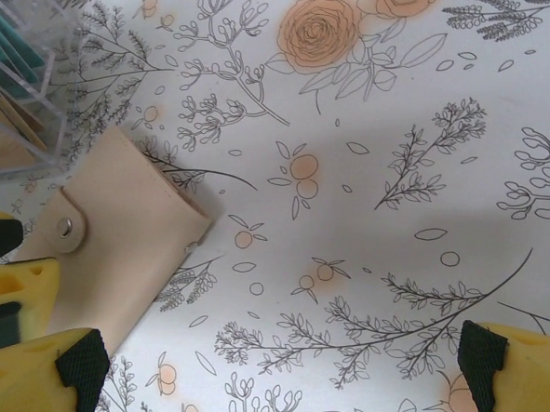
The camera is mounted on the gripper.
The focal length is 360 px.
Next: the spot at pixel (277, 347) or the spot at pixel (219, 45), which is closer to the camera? The spot at pixel (277, 347)
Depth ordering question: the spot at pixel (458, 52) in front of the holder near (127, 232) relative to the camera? Yep
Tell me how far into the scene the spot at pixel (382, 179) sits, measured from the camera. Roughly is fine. 147 millimeters
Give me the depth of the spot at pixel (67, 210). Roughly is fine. 180 millimeters
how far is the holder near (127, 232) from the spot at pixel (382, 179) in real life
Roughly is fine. 118 millimeters
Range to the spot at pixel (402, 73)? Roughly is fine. 150 millimeters
